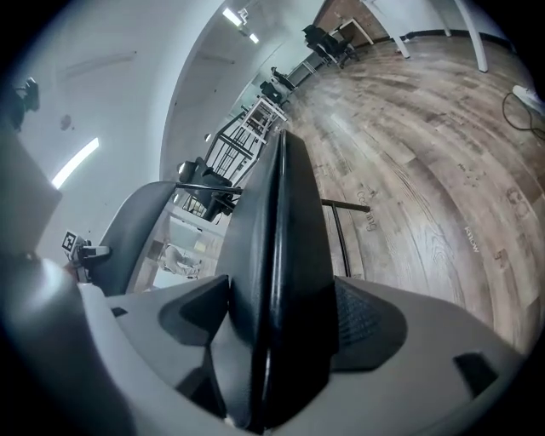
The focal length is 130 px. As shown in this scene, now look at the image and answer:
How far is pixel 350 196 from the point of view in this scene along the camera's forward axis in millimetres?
579

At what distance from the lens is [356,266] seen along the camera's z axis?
42.3 cm

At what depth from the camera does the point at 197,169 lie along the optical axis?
5.034 feet

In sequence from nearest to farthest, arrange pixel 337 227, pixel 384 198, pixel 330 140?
pixel 384 198
pixel 337 227
pixel 330 140

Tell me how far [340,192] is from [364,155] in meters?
0.260

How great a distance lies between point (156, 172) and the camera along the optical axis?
3055 millimetres

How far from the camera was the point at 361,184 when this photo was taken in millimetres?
550

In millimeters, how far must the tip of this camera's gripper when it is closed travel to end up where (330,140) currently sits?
1133

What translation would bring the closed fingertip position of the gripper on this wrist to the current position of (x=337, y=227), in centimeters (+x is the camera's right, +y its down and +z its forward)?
(30.7, 0.6, 45.6)

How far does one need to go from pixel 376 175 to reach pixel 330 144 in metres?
0.528

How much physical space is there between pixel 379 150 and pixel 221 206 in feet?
4.316

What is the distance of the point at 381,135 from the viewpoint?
1.746 ft

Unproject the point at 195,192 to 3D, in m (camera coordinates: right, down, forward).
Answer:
(-1.061, -0.303, 1.593)

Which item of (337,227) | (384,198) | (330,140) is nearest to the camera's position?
(384,198)

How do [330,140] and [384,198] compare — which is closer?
[384,198]

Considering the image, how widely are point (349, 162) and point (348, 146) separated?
0.149 metres

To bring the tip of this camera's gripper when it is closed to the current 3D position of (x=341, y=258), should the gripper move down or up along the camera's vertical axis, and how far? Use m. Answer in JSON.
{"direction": "down", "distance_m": 0.128}

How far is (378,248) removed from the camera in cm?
38.7

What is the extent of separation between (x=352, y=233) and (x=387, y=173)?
0.323 m

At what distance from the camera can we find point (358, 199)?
537mm

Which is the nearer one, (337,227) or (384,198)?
(384,198)

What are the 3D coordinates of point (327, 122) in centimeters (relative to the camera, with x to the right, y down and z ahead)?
(53.7, -92.1, 106.1)

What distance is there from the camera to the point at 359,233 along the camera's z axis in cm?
46.9

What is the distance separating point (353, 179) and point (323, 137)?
2.132 ft

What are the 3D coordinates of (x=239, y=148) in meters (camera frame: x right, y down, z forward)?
(-0.728, -1.448, 2.579)
